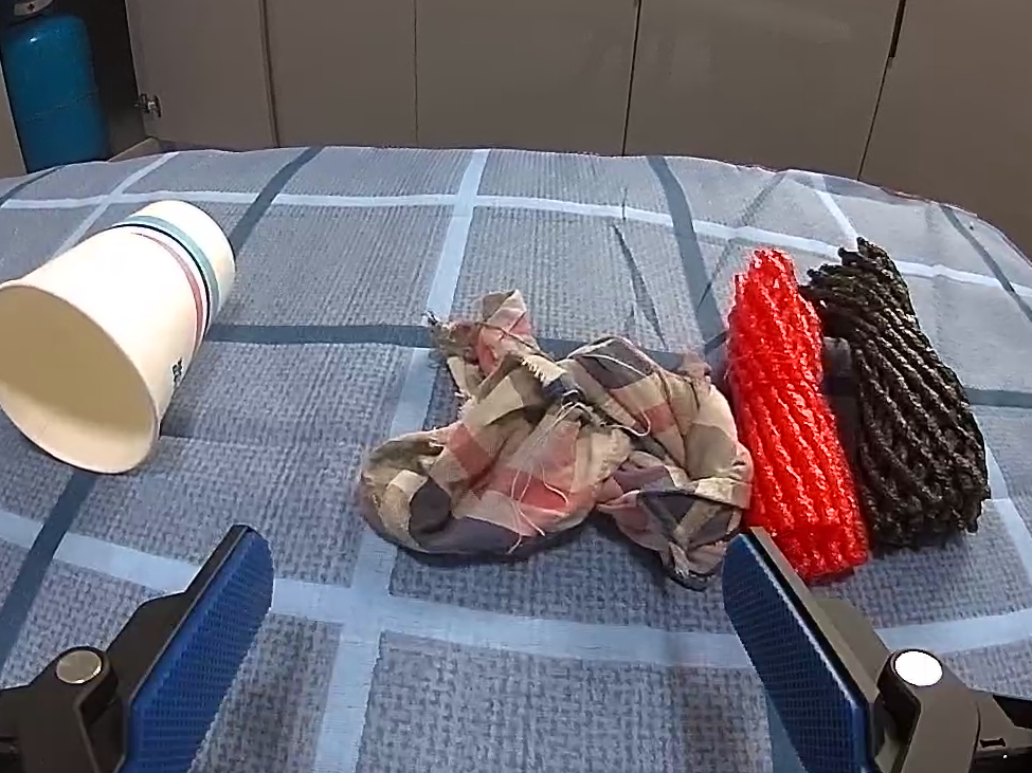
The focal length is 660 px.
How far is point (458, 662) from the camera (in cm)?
14.0
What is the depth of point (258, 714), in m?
0.127
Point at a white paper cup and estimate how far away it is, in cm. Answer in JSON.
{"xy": [84, 348], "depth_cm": 15.7}
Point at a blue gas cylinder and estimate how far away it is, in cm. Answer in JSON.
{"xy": [43, 47], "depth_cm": 118.0}
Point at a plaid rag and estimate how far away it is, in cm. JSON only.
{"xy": [548, 443], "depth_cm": 16.3}
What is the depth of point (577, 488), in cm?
16.1
